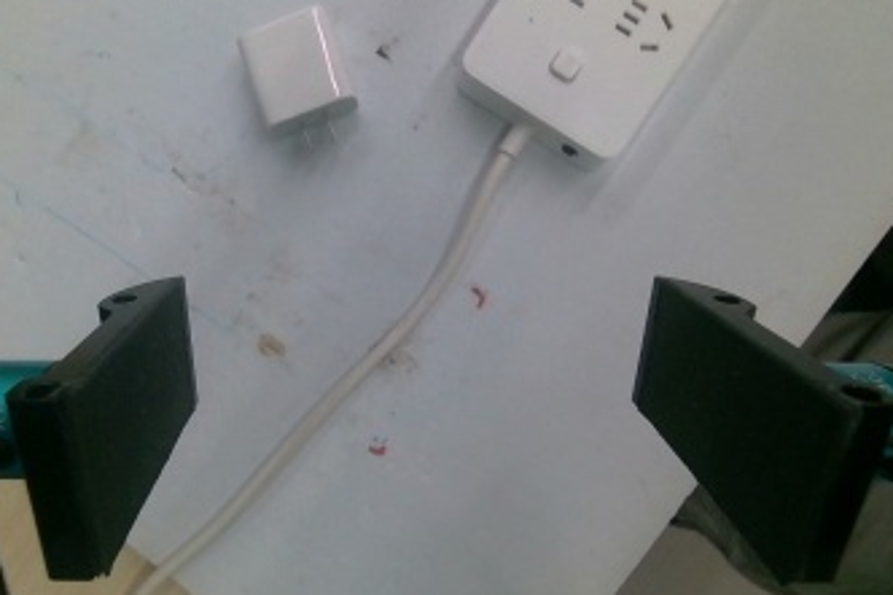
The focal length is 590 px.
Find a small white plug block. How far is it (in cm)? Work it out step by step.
Location: (305, 95)
Opposite edges: (256, 88), (336, 58)
Apparent span = sqrt((336 - 256)^2 + (88 - 58)^2) = 85 px
Actual span ≈ 4.2 cm
Depth = focal length * actual span / apparent span = 590 * 4.2 / 85 = 29.2 cm
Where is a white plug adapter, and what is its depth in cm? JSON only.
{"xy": [579, 49], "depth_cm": 27.2}
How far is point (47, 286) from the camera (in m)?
0.331
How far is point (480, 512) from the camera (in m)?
0.313
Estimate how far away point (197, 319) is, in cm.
32.3
